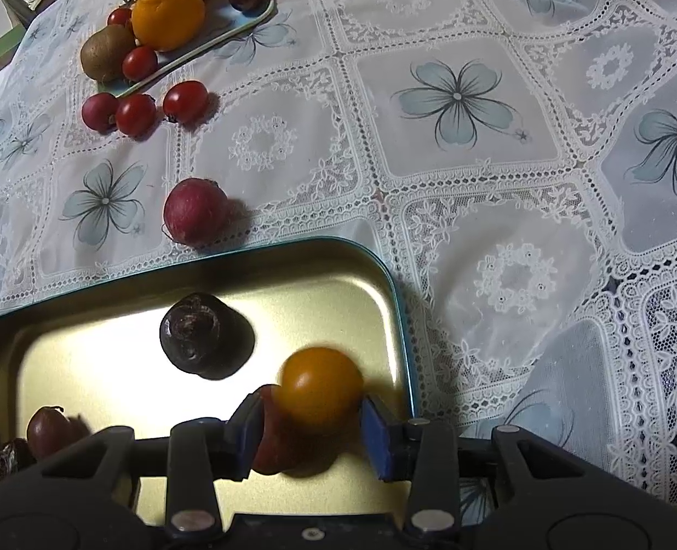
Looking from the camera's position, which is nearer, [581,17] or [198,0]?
[581,17]

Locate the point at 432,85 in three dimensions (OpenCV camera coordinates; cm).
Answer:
(6.5, -13.0, 25.3)

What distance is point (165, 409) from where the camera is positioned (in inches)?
8.64

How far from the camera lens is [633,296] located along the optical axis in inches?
4.88

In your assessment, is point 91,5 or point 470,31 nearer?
point 470,31

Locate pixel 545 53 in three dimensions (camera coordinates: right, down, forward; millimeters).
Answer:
(166, -178, 260)

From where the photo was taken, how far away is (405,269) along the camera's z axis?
221mm

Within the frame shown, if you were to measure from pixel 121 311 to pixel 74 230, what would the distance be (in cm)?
8.7

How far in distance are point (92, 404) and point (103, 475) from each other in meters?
0.21

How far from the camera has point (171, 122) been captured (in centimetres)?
29.5

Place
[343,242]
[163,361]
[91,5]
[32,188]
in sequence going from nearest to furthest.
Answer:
[343,242], [163,361], [32,188], [91,5]

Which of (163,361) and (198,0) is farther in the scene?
(198,0)

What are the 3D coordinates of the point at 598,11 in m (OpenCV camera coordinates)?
(0.223, -0.227, 0.238)

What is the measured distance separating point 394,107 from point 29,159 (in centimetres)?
34.6

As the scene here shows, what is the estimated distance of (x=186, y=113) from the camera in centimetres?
27.8

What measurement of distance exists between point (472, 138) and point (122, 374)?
10.66 inches

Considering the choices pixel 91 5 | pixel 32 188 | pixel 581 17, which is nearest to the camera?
pixel 581 17

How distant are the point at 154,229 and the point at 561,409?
0.26m

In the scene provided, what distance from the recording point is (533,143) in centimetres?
23.5

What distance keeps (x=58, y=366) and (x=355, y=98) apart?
0.933 feet

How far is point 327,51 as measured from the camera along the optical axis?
0.28 metres

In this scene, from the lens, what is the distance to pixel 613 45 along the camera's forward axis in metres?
0.22

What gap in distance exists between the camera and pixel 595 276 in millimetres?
147
